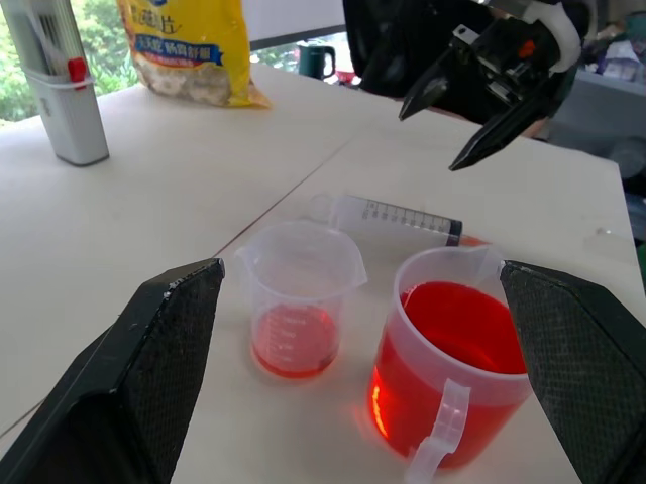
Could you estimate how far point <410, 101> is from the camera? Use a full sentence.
Seen from the camera, point <410, 101> lies at a depth of 316mm.
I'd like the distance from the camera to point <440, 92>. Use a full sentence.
From the viewpoint of this photo, point <440, 92> is 316mm away.
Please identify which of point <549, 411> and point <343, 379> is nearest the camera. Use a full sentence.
From the camera's viewpoint, the closer of point <549, 411> and point <343, 379> is point <549, 411>.
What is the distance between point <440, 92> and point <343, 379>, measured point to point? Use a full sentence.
As the crow flies, point <440, 92> to point <343, 379> is 234mm.
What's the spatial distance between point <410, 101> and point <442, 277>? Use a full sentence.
Point <410, 101> and point <442, 277> are 152mm apart.
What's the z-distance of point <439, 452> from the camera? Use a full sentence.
The distance between the lens and point <439, 452> is 178mm.
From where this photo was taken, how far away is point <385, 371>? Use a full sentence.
The photo places point <385, 371> at a depth of 217mm.
